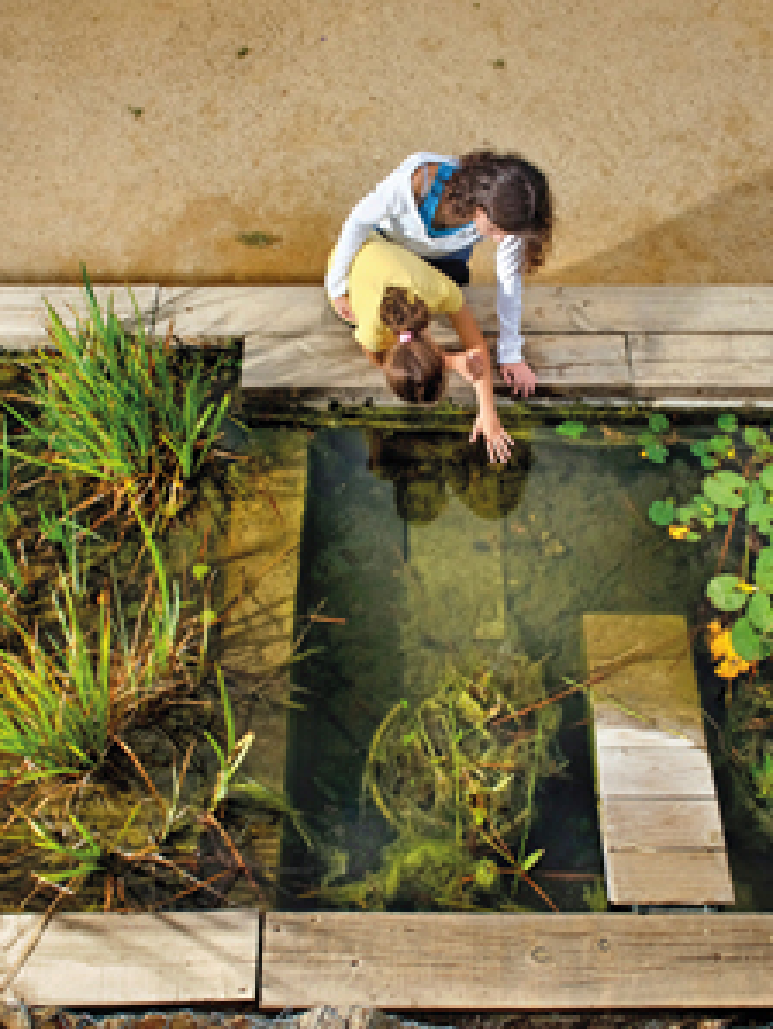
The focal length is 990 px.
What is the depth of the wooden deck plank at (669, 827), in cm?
202.3
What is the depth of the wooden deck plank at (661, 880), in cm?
196.9
